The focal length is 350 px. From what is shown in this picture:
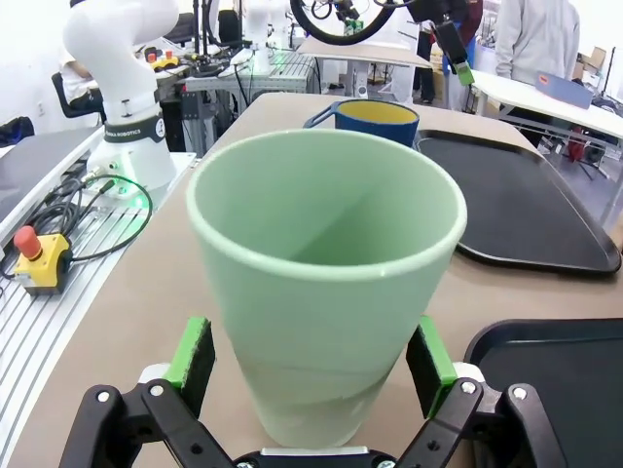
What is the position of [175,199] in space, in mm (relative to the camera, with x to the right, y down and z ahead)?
(-163, -52, 395)

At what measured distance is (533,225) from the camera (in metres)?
0.377

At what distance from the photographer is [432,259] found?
0.081m

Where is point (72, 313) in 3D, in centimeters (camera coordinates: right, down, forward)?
(-34.5, 10.1, 41.4)

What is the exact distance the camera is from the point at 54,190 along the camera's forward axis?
58.8 cm

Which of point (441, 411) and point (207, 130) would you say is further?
point (207, 130)

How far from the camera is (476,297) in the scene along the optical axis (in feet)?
0.944

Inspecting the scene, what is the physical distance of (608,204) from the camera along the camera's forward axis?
4.953ft

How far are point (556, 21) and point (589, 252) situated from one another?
1.714 meters

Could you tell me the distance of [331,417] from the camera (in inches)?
5.29

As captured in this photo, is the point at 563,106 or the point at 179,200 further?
the point at 563,106

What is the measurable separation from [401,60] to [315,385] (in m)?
1.579

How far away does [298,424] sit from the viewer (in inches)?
5.61

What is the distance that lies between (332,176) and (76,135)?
3.132ft

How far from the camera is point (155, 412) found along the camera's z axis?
0.084 metres

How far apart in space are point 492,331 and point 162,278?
0.915 ft

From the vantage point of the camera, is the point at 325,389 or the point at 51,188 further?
the point at 51,188

